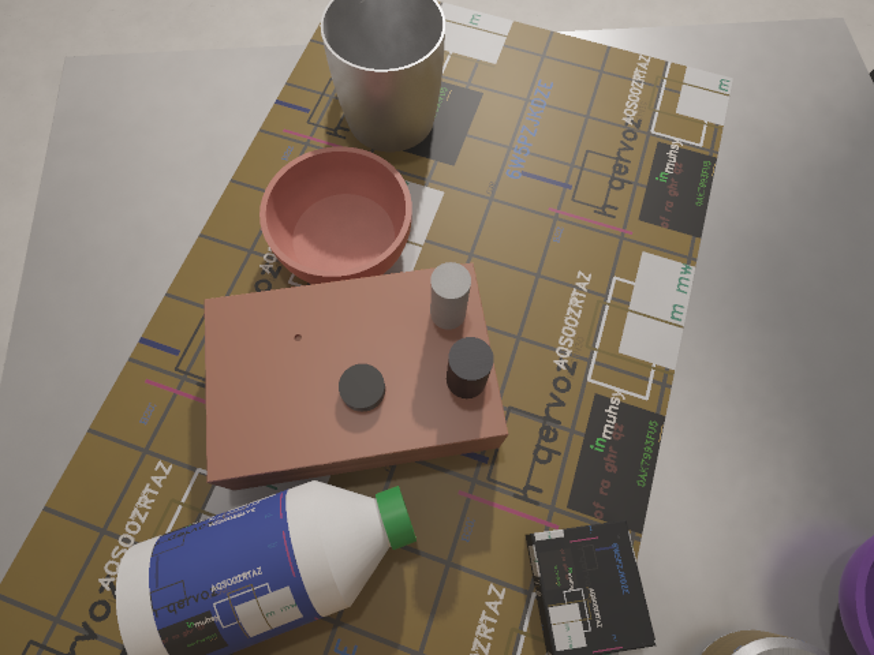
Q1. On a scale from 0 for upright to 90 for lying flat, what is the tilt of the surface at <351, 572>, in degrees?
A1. Approximately 36 degrees

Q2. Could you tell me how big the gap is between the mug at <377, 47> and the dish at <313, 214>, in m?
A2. Approximately 0.027 metres

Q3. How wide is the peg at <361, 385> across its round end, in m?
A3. Approximately 0.025 metres

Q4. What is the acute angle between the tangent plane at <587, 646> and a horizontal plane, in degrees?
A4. Approximately 0 degrees

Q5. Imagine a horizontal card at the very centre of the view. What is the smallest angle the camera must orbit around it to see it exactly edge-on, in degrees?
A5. Approximately 69 degrees

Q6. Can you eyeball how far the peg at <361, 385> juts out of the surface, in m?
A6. Approximately 0.009 metres

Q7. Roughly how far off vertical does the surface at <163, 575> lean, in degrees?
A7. Approximately 71 degrees

